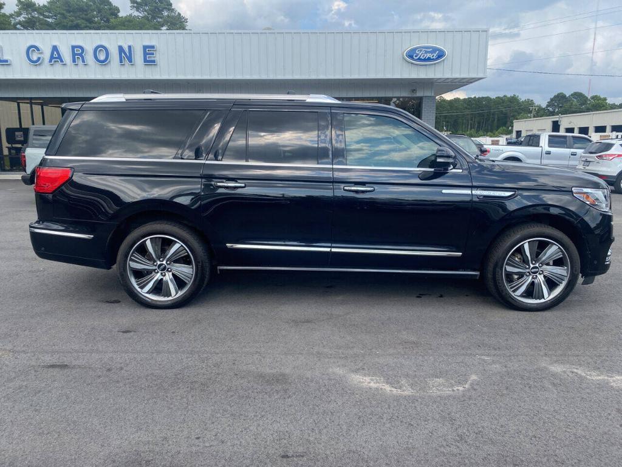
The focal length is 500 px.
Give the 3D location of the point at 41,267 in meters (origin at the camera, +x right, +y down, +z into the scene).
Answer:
(-3.49, 0.44, 6.47)

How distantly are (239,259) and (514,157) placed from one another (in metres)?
16.2

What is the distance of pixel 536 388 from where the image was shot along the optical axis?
3.45 metres

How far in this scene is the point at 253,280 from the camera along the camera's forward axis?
5988mm

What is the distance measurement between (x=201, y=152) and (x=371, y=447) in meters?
3.15

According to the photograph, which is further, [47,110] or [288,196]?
[47,110]

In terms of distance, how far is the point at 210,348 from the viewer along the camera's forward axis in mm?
4078

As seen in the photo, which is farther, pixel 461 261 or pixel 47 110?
pixel 47 110

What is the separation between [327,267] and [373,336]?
2.99ft

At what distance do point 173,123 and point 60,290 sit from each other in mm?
2333

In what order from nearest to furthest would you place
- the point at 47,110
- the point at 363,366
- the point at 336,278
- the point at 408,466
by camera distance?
the point at 408,466
the point at 363,366
the point at 336,278
the point at 47,110

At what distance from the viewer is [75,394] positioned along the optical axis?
11.0 feet

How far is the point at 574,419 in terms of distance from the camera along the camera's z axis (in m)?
3.08

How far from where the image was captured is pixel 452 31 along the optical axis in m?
18.2

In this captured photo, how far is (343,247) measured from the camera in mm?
4828

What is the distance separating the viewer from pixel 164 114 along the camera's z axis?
4.92 m

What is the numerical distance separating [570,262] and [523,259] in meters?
0.43

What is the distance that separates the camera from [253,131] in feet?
15.9

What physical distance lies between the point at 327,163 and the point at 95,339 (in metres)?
2.58

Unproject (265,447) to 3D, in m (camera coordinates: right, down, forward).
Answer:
(-0.26, 1.20, 2.81)

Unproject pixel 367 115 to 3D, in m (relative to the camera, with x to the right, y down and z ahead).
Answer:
(0.55, -1.15, 4.89)

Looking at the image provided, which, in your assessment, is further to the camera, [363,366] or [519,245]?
[519,245]

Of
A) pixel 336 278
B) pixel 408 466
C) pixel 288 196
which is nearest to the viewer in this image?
pixel 408 466
